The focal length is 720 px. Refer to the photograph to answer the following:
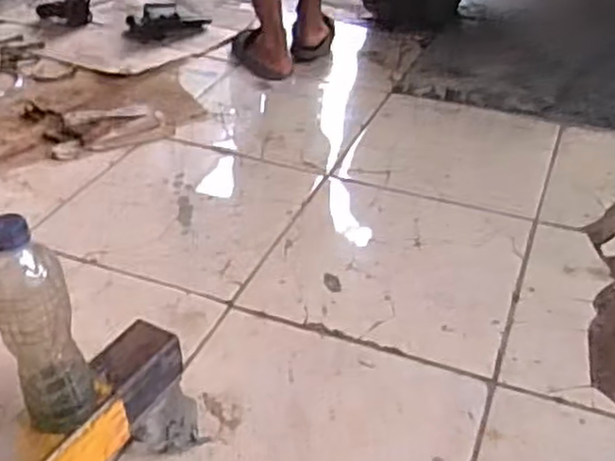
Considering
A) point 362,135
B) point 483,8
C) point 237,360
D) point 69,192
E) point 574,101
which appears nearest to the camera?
point 237,360

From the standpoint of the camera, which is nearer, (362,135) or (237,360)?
(237,360)

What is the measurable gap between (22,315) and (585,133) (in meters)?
1.228

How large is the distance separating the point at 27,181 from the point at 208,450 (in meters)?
0.708

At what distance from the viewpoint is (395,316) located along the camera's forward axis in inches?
42.29

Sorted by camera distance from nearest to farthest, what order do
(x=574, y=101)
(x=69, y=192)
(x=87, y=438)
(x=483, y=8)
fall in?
(x=87, y=438) < (x=69, y=192) < (x=574, y=101) < (x=483, y=8)

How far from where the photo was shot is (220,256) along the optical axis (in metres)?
1.183

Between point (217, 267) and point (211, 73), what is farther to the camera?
point (211, 73)

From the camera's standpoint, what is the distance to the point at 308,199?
1315 millimetres

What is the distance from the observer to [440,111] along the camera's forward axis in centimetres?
158.3

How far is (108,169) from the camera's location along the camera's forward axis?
1.385m

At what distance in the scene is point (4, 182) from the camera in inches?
53.09

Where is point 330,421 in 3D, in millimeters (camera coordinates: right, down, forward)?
(30, 240, 907)

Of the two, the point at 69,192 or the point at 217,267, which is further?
the point at 69,192

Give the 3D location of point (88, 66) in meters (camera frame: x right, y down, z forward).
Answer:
(-0.523, -0.394, 1.719)

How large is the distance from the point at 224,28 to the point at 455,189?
932 mm

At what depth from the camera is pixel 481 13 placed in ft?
6.880

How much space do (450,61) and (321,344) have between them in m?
1.030

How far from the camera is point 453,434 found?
896mm

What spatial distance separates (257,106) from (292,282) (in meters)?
0.634

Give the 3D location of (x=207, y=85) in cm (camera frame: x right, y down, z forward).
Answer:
(-23.4, -34.4, 168.7)

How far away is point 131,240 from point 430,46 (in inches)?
39.72

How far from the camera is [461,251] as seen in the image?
1.197 m
